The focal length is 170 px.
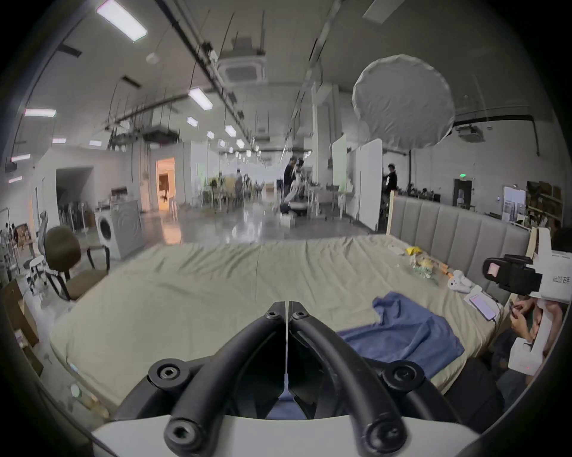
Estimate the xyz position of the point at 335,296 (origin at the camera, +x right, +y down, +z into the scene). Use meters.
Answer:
(0.188, 0.258, 0.597)

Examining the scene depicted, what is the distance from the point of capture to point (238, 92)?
5363mm

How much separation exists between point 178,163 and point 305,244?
23.707ft

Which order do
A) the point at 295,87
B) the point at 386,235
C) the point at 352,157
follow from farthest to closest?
the point at 295,87, the point at 352,157, the point at 386,235

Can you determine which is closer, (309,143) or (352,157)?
(352,157)

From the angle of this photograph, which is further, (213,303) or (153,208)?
(153,208)

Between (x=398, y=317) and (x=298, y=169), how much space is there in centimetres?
424.4

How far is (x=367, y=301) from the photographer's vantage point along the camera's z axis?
1.813ft

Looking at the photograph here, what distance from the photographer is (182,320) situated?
0.439 metres

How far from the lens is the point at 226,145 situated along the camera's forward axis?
21.793 ft

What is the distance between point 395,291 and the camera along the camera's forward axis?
0.583m

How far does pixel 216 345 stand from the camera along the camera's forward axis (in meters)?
0.371

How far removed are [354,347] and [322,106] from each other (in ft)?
23.256

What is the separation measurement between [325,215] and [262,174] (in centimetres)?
396.1

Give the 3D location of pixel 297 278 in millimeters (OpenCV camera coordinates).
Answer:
(51, 219, 732)

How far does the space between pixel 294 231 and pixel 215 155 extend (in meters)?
5.757

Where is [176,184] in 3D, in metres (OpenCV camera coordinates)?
(-4.598, -1.887, 6.023)

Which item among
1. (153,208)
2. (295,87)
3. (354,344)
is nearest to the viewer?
(354,344)

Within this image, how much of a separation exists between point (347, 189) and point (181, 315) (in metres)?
4.043

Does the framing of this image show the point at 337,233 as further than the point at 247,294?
Yes

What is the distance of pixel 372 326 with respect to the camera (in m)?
0.430

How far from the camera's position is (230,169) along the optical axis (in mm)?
6894

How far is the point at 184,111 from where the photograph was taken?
5390 mm
